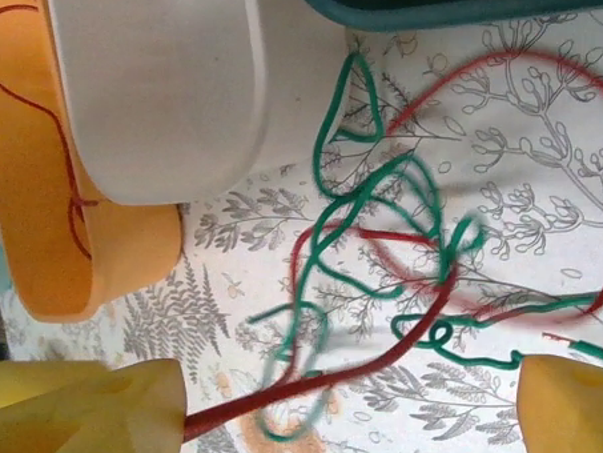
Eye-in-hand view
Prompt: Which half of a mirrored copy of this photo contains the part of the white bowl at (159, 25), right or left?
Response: Right

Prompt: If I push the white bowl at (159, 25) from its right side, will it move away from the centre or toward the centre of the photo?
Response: Away from the centre

